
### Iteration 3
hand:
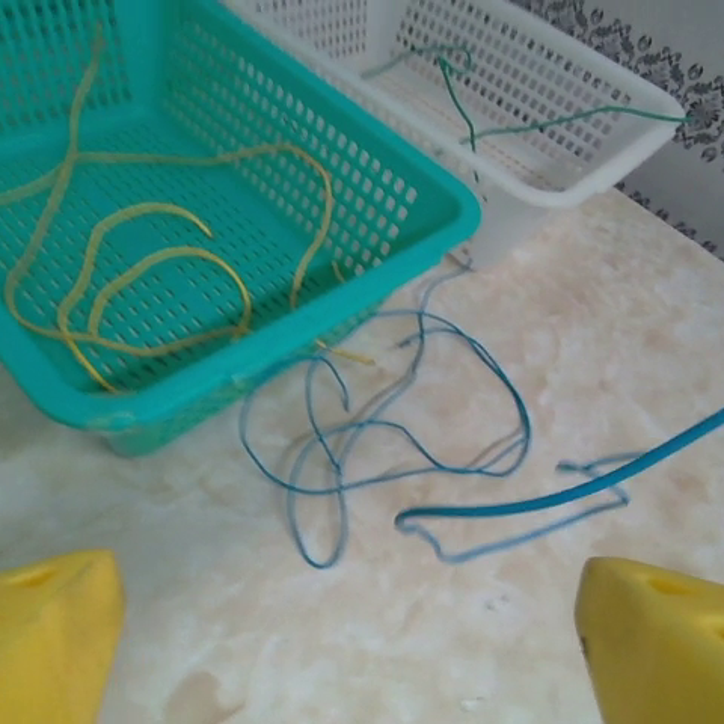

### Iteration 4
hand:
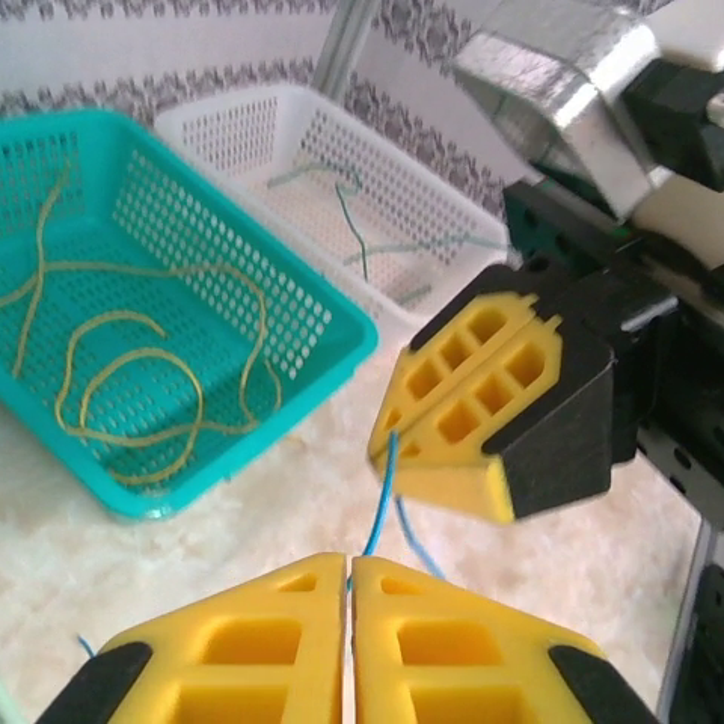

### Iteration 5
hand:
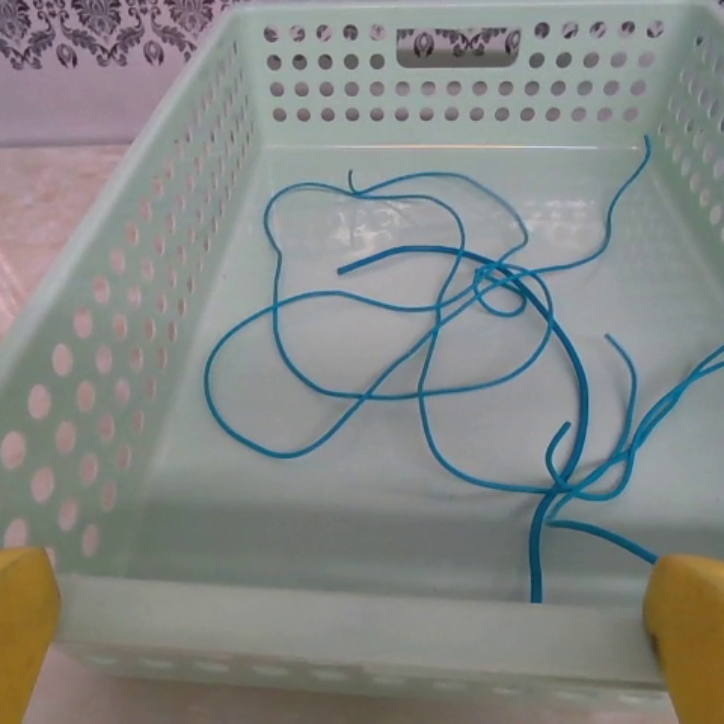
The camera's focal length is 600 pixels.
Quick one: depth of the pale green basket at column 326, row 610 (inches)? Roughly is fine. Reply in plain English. Estimated at 4 in.
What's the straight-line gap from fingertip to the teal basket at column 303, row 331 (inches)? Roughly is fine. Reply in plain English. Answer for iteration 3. Something like 7 in.
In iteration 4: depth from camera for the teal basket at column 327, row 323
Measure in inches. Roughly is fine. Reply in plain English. 20 in from the camera.
